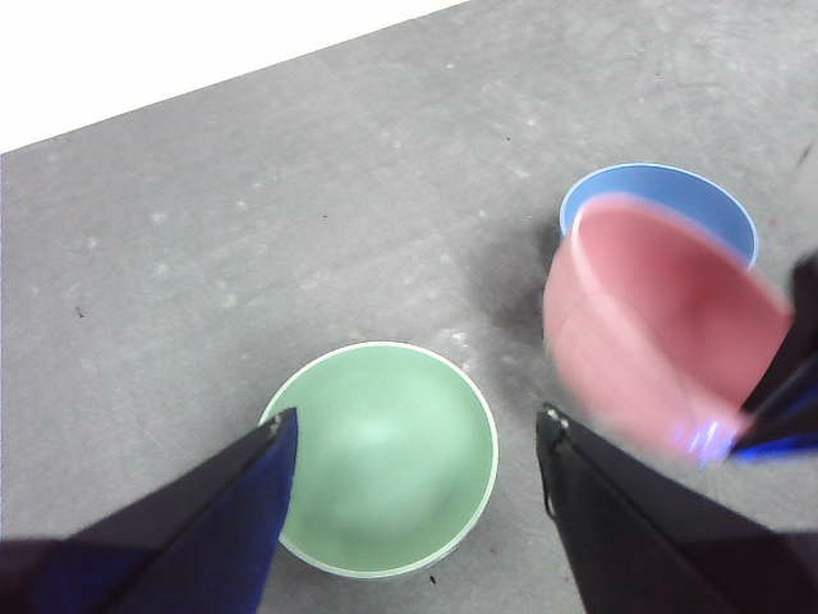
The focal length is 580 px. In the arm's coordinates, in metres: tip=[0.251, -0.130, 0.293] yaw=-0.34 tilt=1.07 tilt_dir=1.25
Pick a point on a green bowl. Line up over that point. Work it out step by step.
Green bowl: at (396, 461)
Going straight down, the gripper lands: below the picture
Gap right in the picture ≈ -0.026 m
Gap up in the picture ≈ 0.121 m
Picture right, in the arm's axes = (cos(yaw), sin(yaw)) = (cos(-0.34), sin(-0.34)) = (0.943, -0.333)
Picture up, in the arm's axes = (-sin(yaw), cos(yaw)) = (0.333, 0.943)
Move = gap right × picture right + gap up × picture up = -0.026 × (0.943, -0.333) + 0.121 × (0.333, 0.943) = (0.016, 0.123) m
New position = tip + move = (0.251, -0.130) + (0.016, 0.123) = (0.267, -0.007) m
Distance to move = √(0.016² + 0.123²) = 0.124 m
Already lined up (within 0.02 m)? 0.124 ≥ 0.02, so no
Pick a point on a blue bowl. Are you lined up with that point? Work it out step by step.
Blue bowl: at (685, 192)
Going straight down, the gripper lands: below the picture
Gap right in the picture ≈ 0.220 m
Gap up in the picture ≈ 0.328 m
Picture right, in the arm's axes = (cos(yaw), sin(yaw)) = (cos(-0.34), sin(-0.34)) = (0.943, -0.333)
Picture up, in the arm's axes = (-sin(yaw), cos(yaw)) = (0.333, 0.943)
Move = gap right × picture right + gap up × picture up = 0.220 × (0.943, -0.333) + 0.328 × (0.333, 0.943) = (0.317, 0.236) m
New position = tip + move = (0.251, -0.130) + (0.317, 0.236) = (0.568, 0.106) m
Distance to move = √(0.317² + 0.236²) = 0.395 m
Lined up (within 0.02 m)? 0.395 ≥ 0.02, so no
